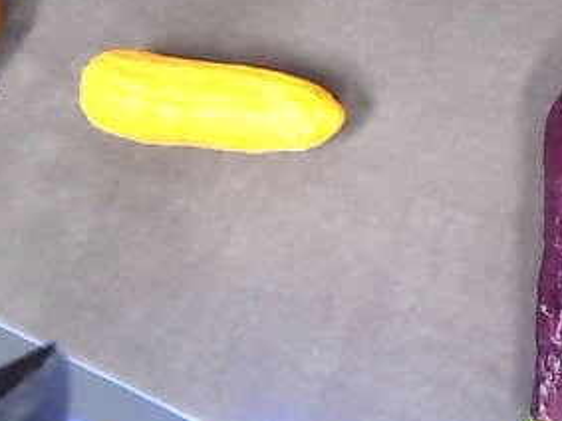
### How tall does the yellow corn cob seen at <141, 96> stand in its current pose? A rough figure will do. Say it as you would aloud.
Forty-two millimetres.

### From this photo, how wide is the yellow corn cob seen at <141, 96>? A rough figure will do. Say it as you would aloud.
Thirty-eight millimetres.

